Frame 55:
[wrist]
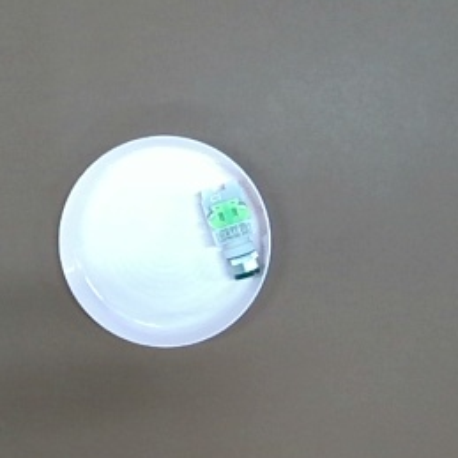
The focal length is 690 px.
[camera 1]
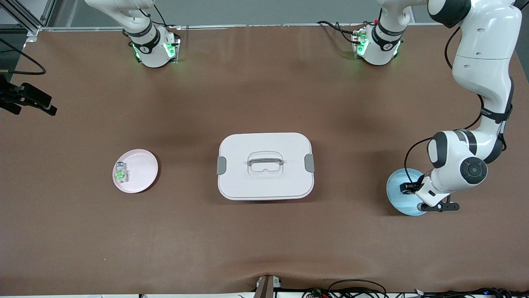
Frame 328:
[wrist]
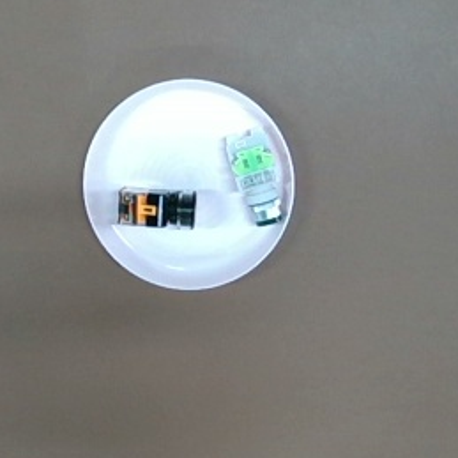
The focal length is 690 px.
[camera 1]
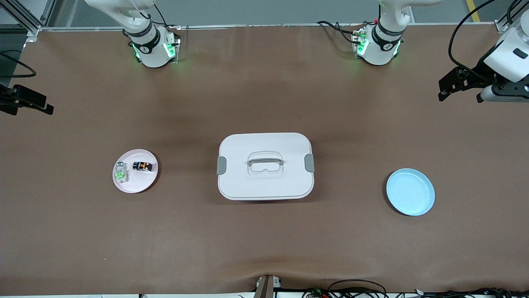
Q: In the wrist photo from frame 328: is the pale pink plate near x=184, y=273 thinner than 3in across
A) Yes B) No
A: B
